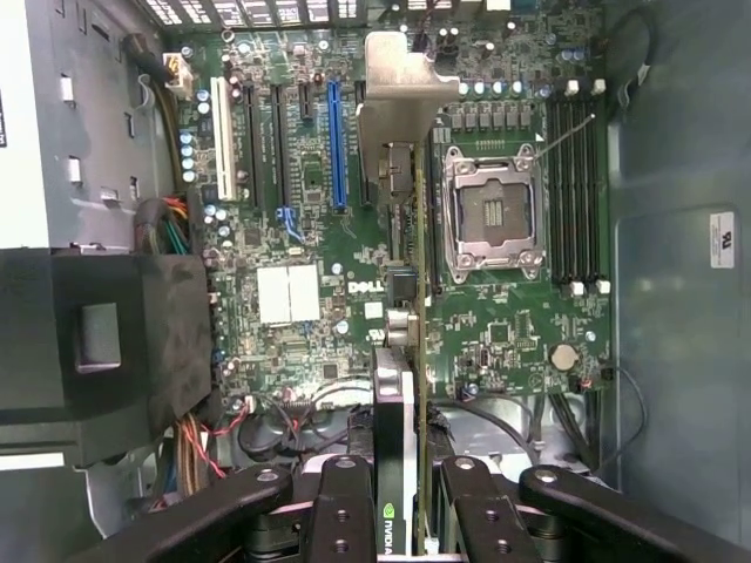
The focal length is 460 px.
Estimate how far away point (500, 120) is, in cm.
34.3
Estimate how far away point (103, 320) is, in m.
0.22
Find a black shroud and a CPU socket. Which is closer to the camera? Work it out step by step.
Black shroud: at (106, 340), depth ≈ 21.9 cm
CPU socket: at (493, 217), depth ≈ 35.0 cm
Comparison: 21.9 < 35.0
Closer: black shroud
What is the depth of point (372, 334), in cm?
35.5
